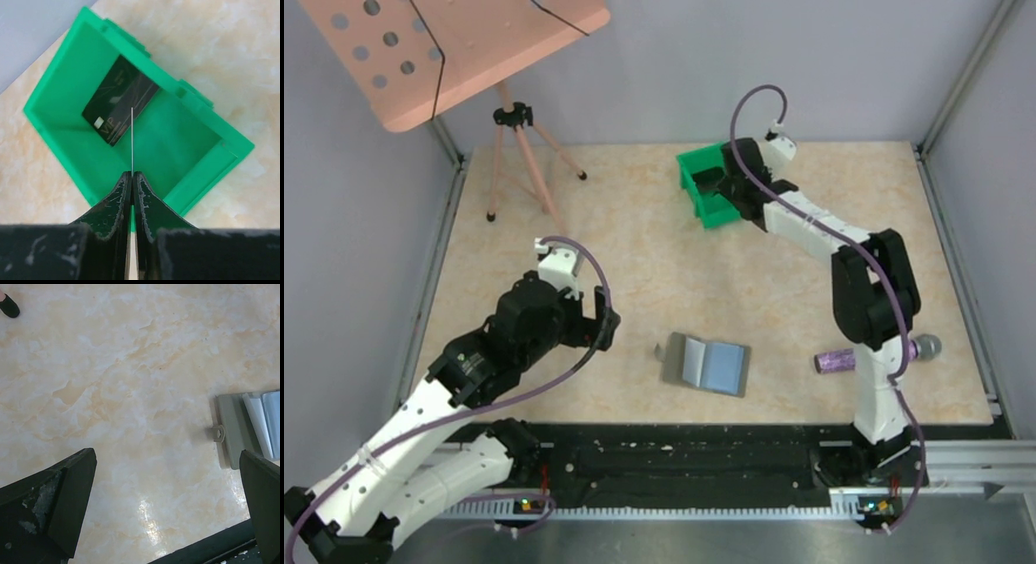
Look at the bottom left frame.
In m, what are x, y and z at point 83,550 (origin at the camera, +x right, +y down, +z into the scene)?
(-0.069, 0.158, 0.322)

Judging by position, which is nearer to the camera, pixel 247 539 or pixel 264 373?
pixel 247 539

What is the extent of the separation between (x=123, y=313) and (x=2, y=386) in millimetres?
192

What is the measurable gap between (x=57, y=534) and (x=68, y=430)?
246 millimetres

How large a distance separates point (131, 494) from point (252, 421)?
0.192 metres

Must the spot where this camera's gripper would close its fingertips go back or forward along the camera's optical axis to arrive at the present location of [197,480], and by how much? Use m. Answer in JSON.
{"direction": "forward", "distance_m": 0.192}

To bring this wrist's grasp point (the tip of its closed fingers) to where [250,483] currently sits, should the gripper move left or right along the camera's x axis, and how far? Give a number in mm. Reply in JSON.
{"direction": "right", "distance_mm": 41}

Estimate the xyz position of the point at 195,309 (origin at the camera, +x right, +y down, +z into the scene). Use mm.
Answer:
(84, -174, 374)

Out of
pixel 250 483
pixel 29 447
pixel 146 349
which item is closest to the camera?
pixel 250 483

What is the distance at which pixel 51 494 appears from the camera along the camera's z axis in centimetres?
9.8

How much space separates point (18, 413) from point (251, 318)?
366 mm

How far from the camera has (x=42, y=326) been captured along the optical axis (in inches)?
14.06

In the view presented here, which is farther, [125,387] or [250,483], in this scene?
[125,387]

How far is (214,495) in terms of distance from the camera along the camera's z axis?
1.110 feet

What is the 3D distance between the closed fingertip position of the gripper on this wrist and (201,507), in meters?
0.220

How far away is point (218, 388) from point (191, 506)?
6.73 inches

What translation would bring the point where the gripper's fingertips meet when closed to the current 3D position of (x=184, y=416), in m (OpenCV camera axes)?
(0.047, -0.030, 0.202)

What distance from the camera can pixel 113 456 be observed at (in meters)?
0.339

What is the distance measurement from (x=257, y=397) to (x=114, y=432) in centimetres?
21.4

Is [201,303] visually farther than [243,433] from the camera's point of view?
Yes

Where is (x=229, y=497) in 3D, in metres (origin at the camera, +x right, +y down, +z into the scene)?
(0.124, 0.102, 0.339)

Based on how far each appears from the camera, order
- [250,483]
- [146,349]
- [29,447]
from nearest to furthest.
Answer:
[250,483]
[29,447]
[146,349]

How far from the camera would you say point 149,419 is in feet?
1.140

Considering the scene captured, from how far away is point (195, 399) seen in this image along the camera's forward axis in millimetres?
355

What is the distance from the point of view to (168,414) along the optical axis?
350mm

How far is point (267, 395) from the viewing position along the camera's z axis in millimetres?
352

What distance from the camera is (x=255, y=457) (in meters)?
0.119
